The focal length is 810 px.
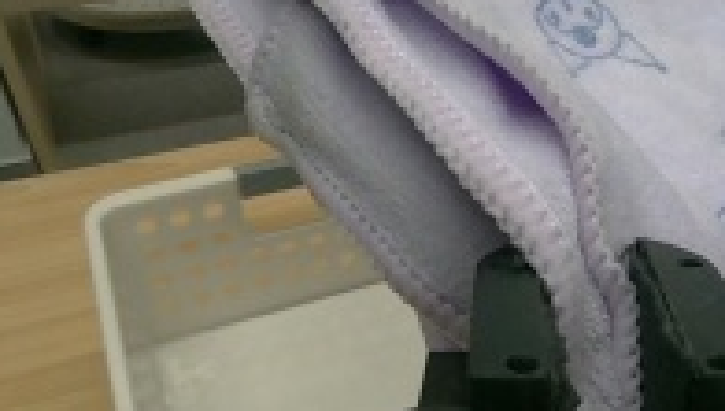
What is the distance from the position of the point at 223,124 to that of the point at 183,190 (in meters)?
1.321

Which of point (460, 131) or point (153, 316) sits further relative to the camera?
point (153, 316)

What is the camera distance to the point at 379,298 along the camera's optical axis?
427 mm

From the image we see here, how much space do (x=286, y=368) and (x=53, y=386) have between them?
0.104 m

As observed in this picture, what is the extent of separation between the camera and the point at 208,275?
0.401 meters

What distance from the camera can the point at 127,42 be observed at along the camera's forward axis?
1962 millimetres

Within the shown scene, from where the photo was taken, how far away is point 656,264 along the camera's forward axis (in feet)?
0.298

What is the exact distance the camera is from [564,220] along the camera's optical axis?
9.8 cm

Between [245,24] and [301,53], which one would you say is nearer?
[301,53]

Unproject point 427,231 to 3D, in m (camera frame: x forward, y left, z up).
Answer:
(0.105, -0.009, -0.003)

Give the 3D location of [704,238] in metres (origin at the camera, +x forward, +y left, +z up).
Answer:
(0.108, -0.049, -0.005)

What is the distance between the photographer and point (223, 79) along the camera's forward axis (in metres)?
1.819

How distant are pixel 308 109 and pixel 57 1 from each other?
140.2 centimetres

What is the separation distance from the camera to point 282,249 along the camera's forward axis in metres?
0.409

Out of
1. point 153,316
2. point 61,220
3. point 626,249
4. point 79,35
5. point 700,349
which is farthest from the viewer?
point 79,35

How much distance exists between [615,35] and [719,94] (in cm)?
2.4

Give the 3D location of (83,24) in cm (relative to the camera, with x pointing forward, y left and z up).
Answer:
(189.6, 58.7, 38.6)

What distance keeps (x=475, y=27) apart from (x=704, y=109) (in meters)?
0.059

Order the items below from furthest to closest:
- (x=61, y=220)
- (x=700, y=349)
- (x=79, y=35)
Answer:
(x=79, y=35)
(x=61, y=220)
(x=700, y=349)

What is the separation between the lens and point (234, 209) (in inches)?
15.32

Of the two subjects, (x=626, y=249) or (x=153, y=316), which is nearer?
(x=626, y=249)

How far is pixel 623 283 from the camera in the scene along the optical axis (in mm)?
93

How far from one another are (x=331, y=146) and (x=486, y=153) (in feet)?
0.074
